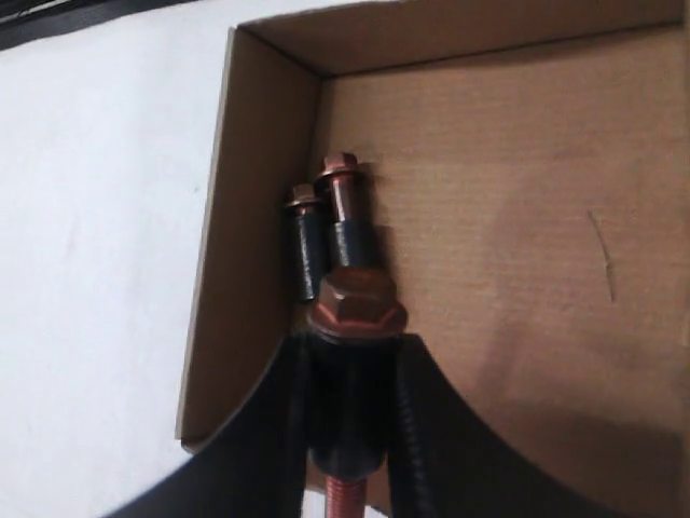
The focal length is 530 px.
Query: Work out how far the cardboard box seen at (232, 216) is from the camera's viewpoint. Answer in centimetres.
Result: Somewhere near 18.5 centimetres.
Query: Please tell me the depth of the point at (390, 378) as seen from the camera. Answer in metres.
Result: Somewhere near 0.107 metres.
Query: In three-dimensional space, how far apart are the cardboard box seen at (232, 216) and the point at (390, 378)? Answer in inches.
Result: About 3.9 inches.
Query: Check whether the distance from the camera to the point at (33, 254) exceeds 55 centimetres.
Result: No
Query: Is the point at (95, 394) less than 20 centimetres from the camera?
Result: No
